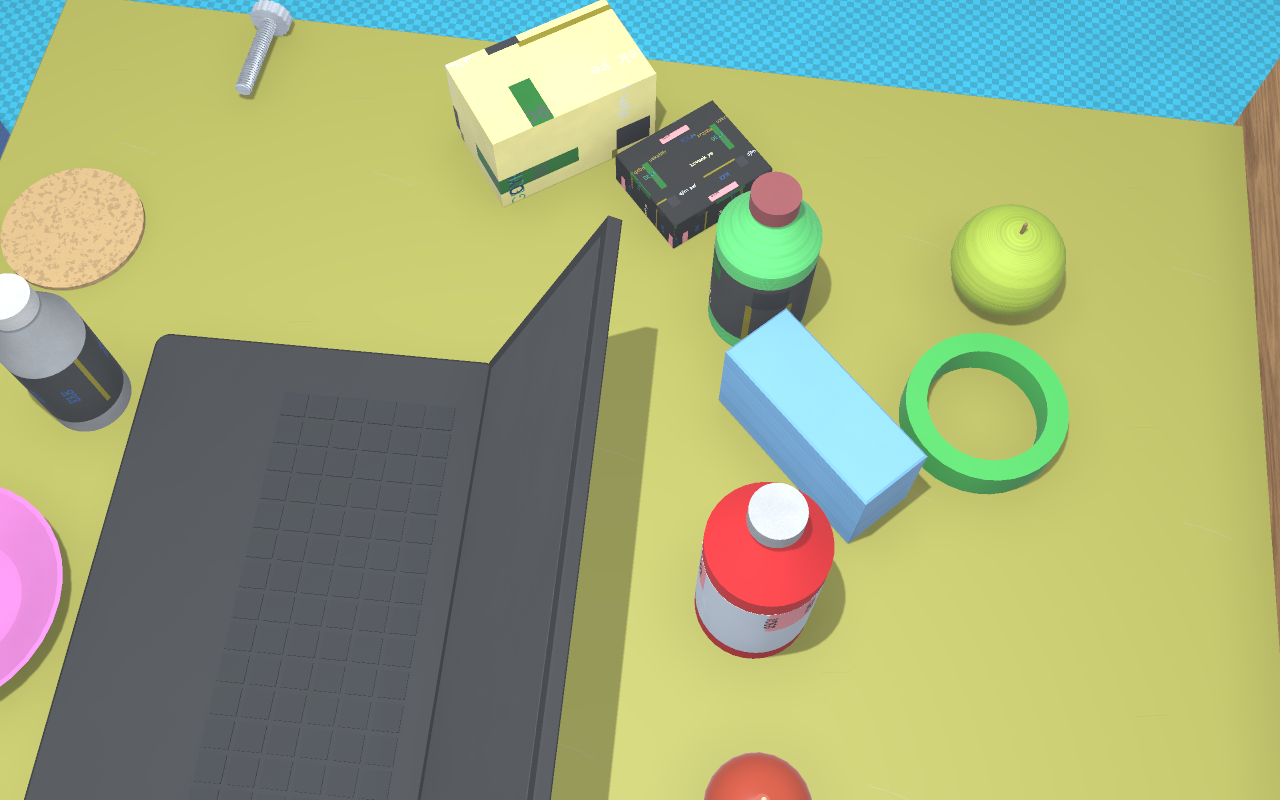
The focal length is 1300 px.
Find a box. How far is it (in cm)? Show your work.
Location: (689, 172)
Edges: (641, 209), (737, 130)
Apparent size = sqrt((737 - 641)^2 + (209 - 130)^2) = 124 px
True size ≈ 8.8 cm
Depth = focal length * true size / apparent size = 1300 * 8.8 / 124 = 92.3 cm
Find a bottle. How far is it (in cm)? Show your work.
Location: (761, 568)
Edges: (702, 544), (817, 594)
Apparent size = sqrt((817 - 702)^2 + (594 - 544)^2) = 125 px
True size ≈ 6.5 cm
Depth = focal length * true size / apparent size = 1300 * 6.5 / 125 = 67.6 cm
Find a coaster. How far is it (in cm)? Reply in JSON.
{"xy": [73, 229], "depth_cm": 89.5}
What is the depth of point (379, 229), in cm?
90.1
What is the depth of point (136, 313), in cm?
87.2
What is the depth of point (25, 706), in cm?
76.2
